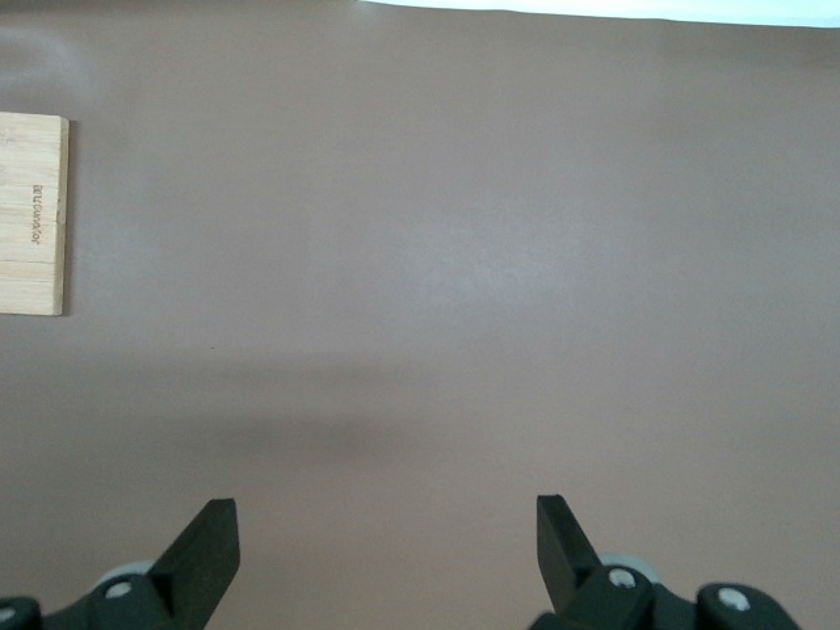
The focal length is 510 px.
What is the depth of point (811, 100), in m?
0.625
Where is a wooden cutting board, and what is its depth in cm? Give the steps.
Location: (33, 141)
Edge pixels: (34, 114), (34, 314)
Apparent size = 314 − 114 = 200 px
Real size ≈ 23.7 cm
Distance from the camera = focal length × real size / apparent size = 510 × 23.7 / 200 = 60.4 cm
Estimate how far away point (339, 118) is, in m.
0.619
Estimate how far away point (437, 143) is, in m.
0.621
